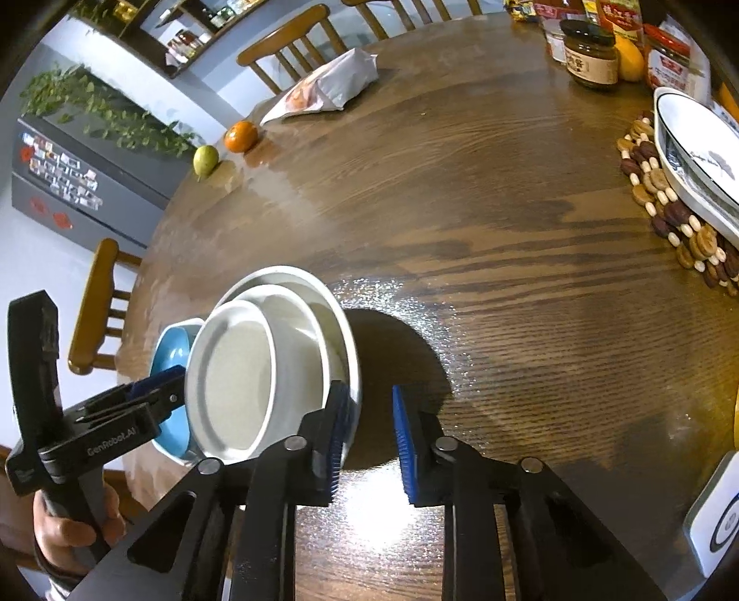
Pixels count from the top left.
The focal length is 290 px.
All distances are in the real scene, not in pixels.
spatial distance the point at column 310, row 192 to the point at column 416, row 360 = 20.3 centimeters
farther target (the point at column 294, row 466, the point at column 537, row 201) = the point at column 537, row 201
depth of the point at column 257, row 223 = 29.6 centimeters
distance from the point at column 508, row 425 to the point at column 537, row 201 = 14.2 centimeters
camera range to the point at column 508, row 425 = 12.9 centimeters
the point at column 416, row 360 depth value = 16.5 centimeters
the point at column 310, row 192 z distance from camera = 26.7 centimeters
